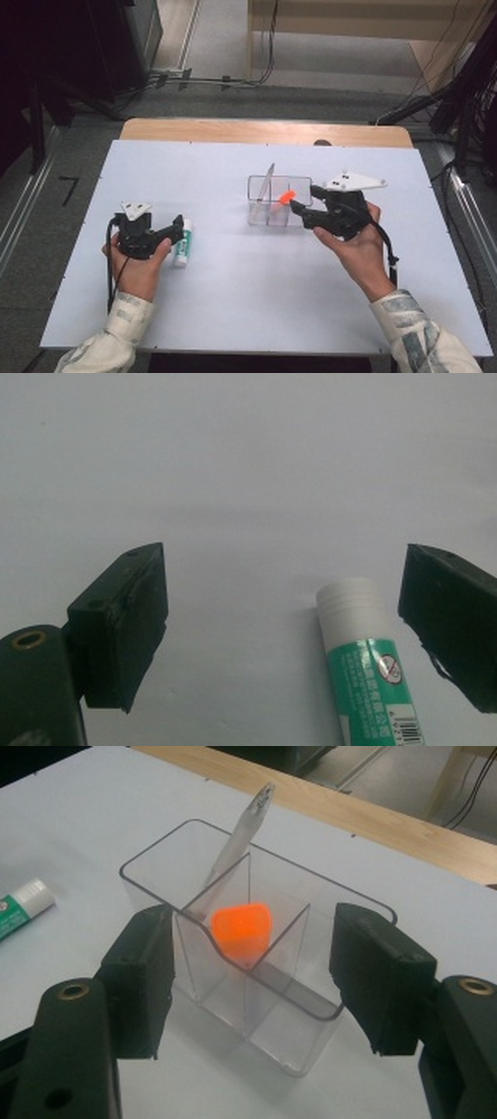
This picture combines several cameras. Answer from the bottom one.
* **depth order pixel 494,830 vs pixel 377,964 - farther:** pixel 494,830
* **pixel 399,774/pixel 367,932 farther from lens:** pixel 399,774
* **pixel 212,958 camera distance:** 0.16 metres
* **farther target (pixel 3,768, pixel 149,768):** pixel 3,768
